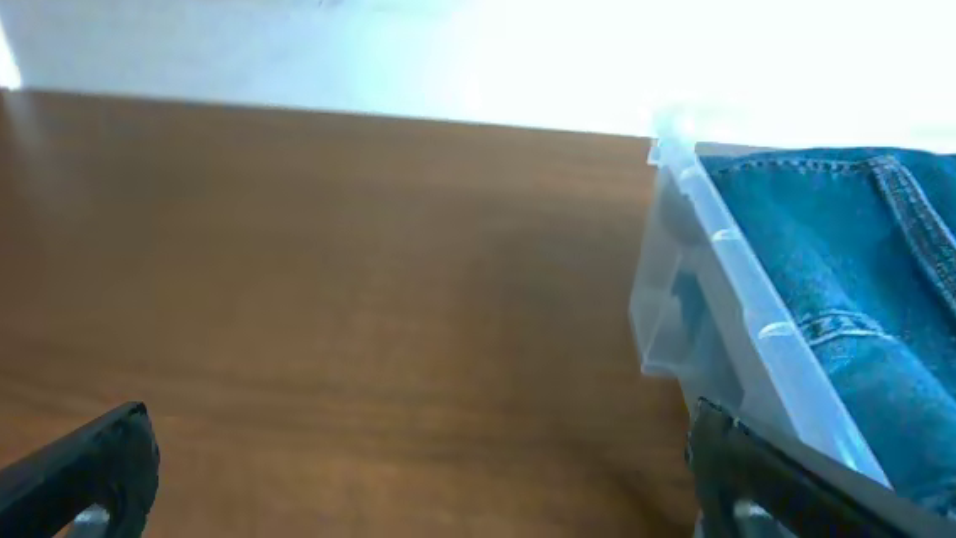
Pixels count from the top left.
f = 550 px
### Is the denim to the gripper's left or to its right?
Right

### How far should I advance the hand so its fingertips are level with the denim? Measure in inches.
6.0 inches

